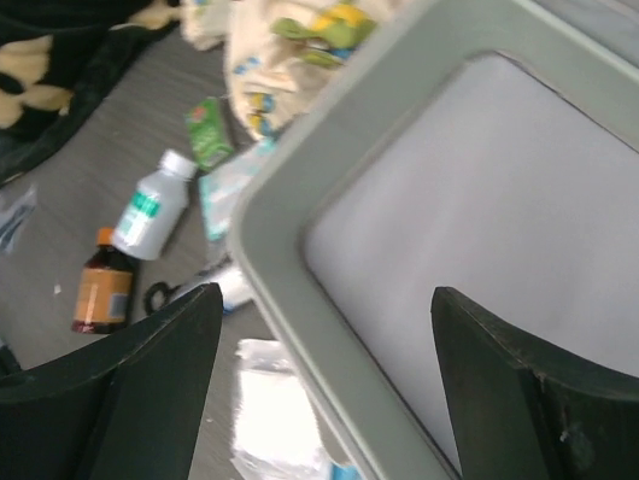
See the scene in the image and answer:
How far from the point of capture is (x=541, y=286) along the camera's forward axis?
273mm

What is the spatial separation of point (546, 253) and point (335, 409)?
152mm

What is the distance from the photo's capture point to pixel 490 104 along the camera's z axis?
311 millimetres

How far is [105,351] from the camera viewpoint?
0.304 ft

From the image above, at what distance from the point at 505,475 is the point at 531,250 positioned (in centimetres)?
21.6

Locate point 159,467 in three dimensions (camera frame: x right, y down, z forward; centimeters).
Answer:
(-3.4, 4.9, 10.1)

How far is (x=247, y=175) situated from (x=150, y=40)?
0.243 meters

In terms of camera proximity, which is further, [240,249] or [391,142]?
[391,142]

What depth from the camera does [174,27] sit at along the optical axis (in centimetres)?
51.7

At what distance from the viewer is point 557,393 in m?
0.068

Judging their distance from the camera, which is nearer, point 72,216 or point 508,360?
point 508,360

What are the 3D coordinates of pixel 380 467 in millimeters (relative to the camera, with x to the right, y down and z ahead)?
(30, 112, 232)

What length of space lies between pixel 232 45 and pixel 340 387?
28.4 centimetres

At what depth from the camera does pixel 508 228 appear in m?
0.289

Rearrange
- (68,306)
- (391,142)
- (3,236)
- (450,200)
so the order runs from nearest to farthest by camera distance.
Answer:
(450,200), (391,142), (3,236), (68,306)

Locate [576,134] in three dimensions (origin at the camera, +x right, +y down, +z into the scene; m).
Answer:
(0.155, -0.063, 0.279)

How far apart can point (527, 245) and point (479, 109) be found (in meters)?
0.098

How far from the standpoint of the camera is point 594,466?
59 mm

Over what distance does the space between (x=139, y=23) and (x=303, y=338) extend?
42.4 centimetres

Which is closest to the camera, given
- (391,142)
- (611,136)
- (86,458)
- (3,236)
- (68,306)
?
(86,458)

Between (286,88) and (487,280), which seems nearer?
(487,280)

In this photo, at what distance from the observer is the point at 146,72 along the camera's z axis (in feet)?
1.745

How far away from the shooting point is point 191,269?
1.426 feet
